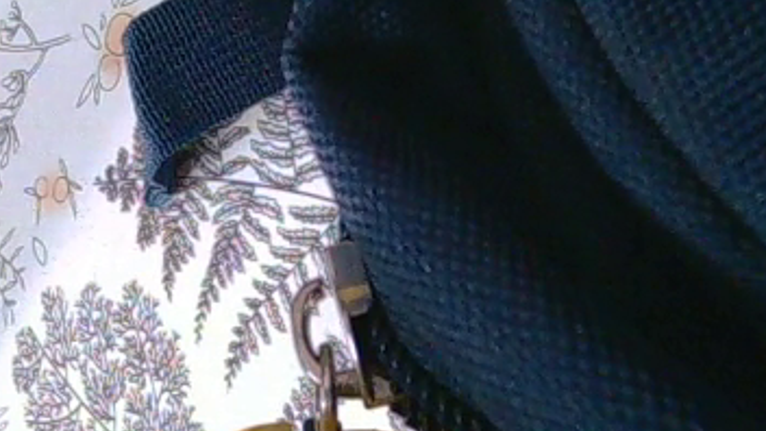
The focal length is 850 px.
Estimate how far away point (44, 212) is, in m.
0.224
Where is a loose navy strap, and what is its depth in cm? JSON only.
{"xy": [205, 53], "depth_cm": 15.5}
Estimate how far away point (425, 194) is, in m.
0.087
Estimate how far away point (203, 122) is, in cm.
15.9
